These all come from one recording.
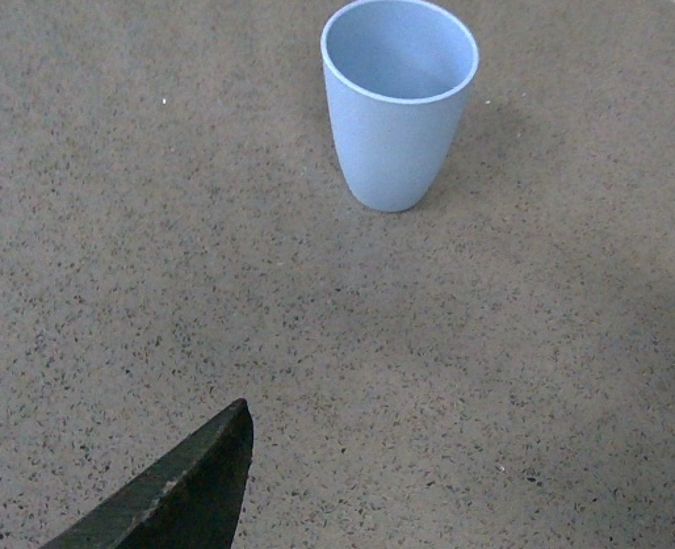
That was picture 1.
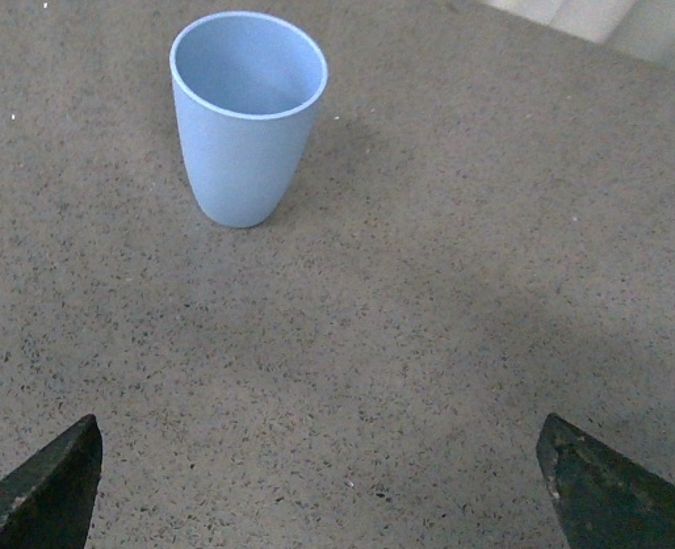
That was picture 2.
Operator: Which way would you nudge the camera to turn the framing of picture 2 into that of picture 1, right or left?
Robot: left
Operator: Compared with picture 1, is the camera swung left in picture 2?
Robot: no
